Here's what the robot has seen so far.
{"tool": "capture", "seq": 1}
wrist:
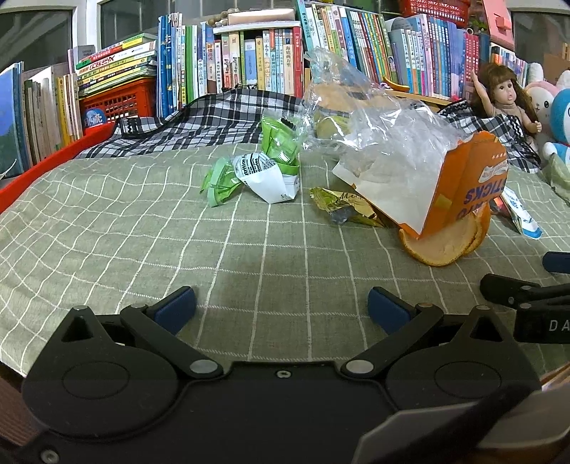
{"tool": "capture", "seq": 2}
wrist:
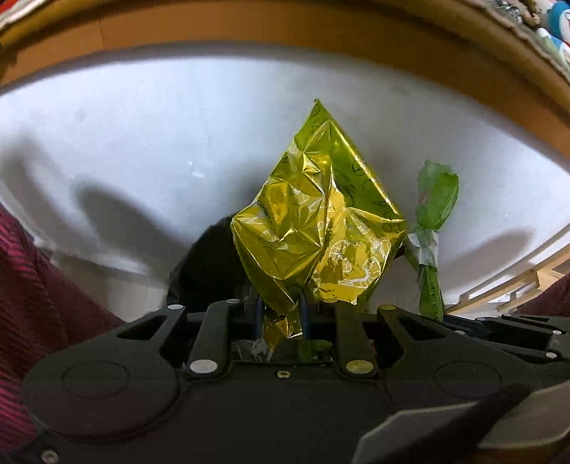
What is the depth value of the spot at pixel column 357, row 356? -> About 0.063 m from the camera.
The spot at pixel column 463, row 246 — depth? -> Approximately 0.359 m.
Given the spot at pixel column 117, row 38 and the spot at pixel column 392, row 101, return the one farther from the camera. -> The spot at pixel column 392, row 101, it's more distant.
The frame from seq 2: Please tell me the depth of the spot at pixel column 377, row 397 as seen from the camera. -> 0.047 m.
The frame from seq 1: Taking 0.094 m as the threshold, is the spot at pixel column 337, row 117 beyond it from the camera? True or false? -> true
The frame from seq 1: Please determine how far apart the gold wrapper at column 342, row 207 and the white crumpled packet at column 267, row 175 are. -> Best guess: 0.070 m.
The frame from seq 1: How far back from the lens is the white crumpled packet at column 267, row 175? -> Looks like 0.227 m.
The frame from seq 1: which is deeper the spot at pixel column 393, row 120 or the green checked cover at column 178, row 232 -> The green checked cover at column 178, row 232.
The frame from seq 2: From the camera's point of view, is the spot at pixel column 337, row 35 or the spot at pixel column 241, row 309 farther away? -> The spot at pixel column 337, row 35 is deeper.
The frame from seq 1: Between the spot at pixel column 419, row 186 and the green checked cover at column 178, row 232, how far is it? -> They're about 0.188 m apart.
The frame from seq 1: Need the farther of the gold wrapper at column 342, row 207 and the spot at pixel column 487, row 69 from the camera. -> The spot at pixel column 487, row 69 is the more distant one.
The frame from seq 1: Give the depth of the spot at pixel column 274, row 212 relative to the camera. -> Looks like 0.237 m.
